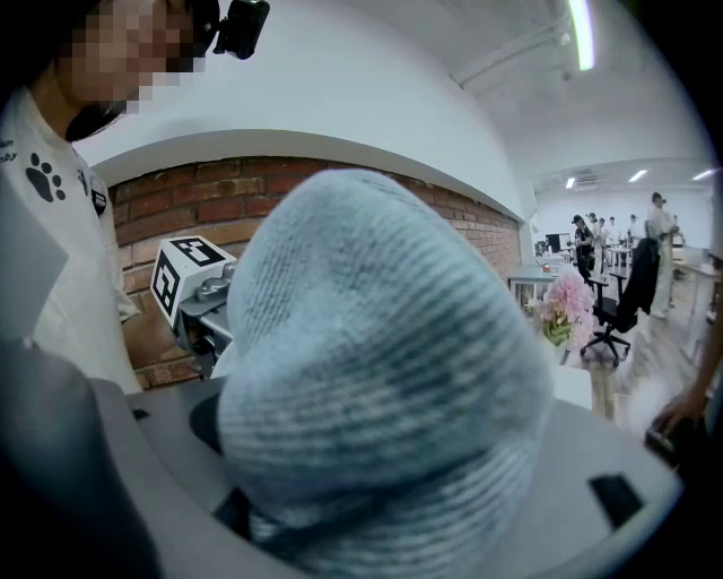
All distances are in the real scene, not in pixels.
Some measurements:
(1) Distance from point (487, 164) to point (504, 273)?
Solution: approx. 1054 mm
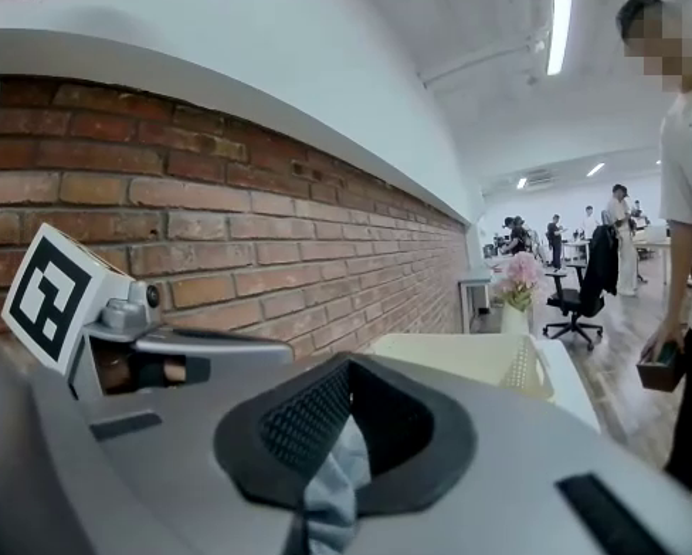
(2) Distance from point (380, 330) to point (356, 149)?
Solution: approx. 634 mm
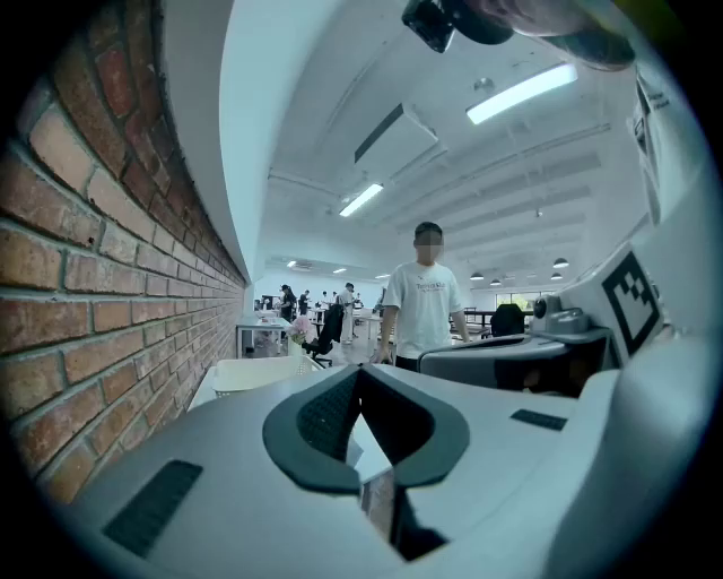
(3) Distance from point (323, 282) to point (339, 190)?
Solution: approx. 3088 mm
